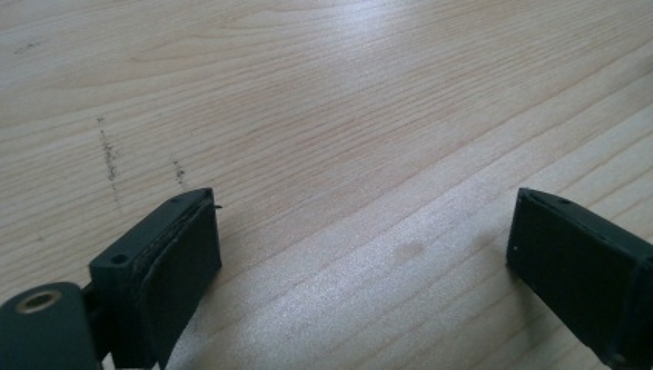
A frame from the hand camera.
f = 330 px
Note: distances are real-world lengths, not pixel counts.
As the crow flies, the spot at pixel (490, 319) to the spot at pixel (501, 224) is 29 mm.
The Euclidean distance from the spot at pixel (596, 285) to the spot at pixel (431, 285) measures 39 mm.
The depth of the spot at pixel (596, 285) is 63 mm.
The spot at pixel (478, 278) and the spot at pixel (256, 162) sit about 77 mm from each other.
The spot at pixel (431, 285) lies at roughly 94 mm from the camera.
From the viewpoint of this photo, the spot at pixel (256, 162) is 113 mm away.
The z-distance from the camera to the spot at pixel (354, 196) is 107 mm.
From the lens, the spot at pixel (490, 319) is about 90 mm away.
